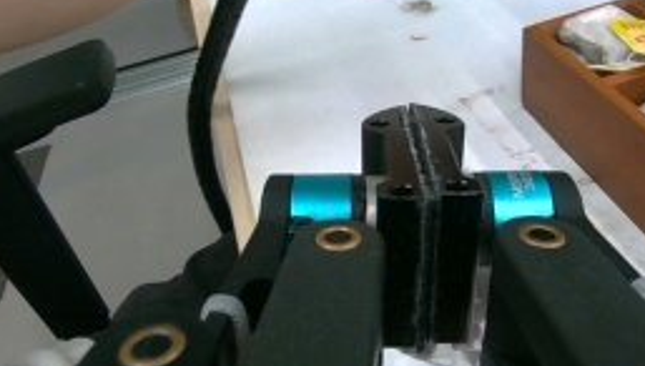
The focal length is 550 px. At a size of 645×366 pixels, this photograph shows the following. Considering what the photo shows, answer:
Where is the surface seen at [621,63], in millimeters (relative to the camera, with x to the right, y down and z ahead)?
(143, -57, 250)

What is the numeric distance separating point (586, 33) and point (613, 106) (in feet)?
0.20

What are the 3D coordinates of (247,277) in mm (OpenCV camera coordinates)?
(-11, 14, 84)

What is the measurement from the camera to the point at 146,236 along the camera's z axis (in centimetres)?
132.0

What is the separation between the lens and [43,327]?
3.921ft

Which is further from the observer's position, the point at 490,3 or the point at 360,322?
the point at 490,3

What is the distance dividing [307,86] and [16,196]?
24.0 centimetres

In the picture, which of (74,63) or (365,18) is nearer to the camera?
(74,63)

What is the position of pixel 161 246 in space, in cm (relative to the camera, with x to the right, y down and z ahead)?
(-36.7, 14.8, 128.5)

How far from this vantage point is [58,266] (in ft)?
1.56

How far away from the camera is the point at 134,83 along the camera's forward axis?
1868 mm

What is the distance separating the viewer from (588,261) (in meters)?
0.07

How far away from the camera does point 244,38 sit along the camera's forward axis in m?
0.46

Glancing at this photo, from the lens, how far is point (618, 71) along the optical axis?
0.808ft

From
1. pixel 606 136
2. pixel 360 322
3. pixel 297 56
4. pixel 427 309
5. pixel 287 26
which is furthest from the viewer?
pixel 287 26

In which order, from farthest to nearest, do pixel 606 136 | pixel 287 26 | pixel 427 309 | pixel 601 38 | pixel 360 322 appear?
pixel 287 26, pixel 601 38, pixel 606 136, pixel 427 309, pixel 360 322

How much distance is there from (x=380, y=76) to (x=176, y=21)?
1.81 m

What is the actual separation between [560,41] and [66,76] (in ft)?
1.07

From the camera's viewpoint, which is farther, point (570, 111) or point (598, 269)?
point (570, 111)

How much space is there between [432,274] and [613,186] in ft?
0.63

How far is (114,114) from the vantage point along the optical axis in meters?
1.78

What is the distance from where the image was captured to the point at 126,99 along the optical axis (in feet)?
6.02

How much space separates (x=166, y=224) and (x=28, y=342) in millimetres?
371
